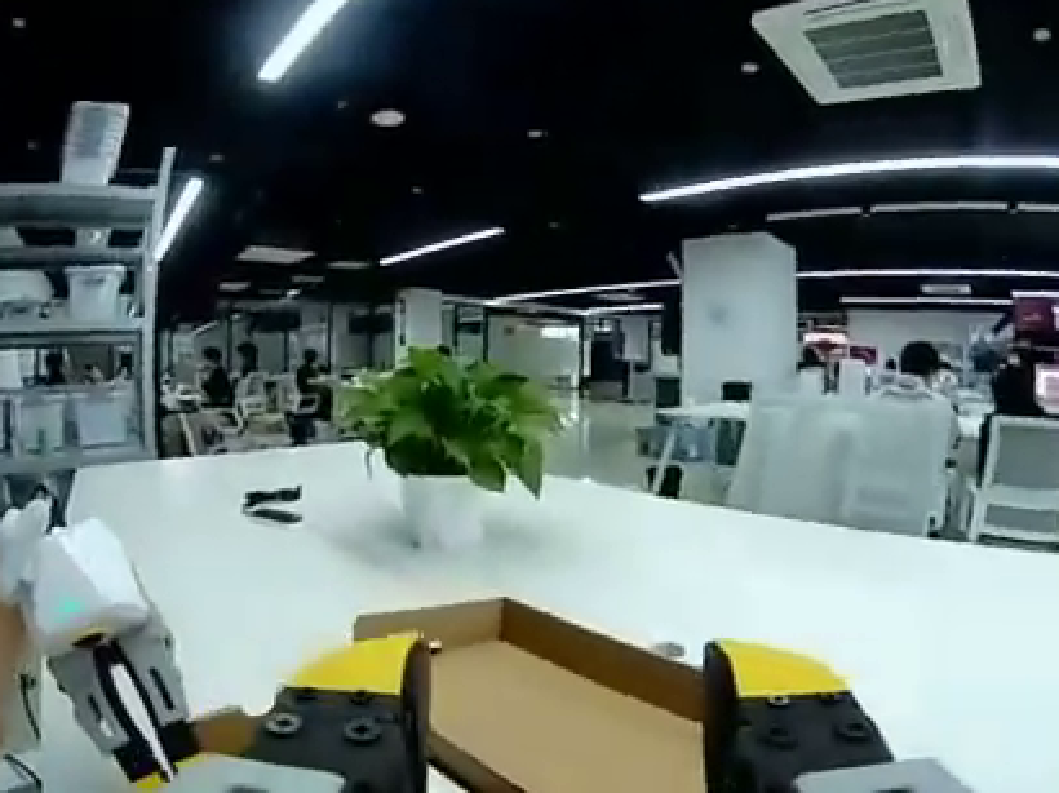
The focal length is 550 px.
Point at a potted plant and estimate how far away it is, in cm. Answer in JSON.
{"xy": [455, 427], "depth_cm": 82.0}
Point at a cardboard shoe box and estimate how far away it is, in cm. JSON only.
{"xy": [564, 727], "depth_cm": 30.4}
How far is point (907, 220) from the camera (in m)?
4.443
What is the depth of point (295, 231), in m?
4.651
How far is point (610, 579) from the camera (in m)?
0.752
